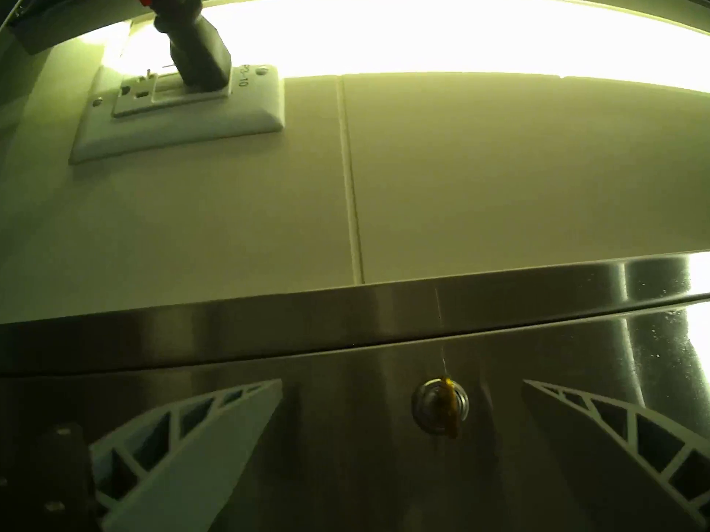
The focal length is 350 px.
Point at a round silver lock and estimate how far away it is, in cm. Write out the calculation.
Location: (430, 406)
Opposite edges: (414, 393), (466, 419)
Apparent size = √((466 − 414)² + (419 − 393)²) = 58 px
Actual size ≈ 2.3 cm
Distance from the camera = focal length × actual size ÷ apparent size = 350 × 2.3 ÷ 58 = 13.9 cm
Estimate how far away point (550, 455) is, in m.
0.138
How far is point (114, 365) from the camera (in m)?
0.133
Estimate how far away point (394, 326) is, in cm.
14.7
